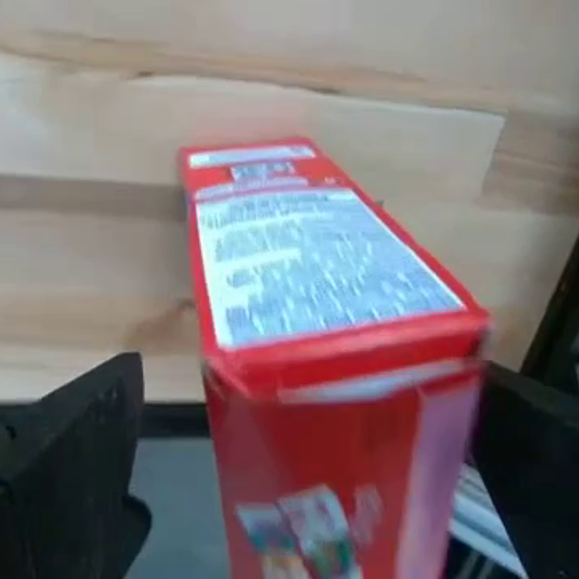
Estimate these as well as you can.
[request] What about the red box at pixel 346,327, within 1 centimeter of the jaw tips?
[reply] No.
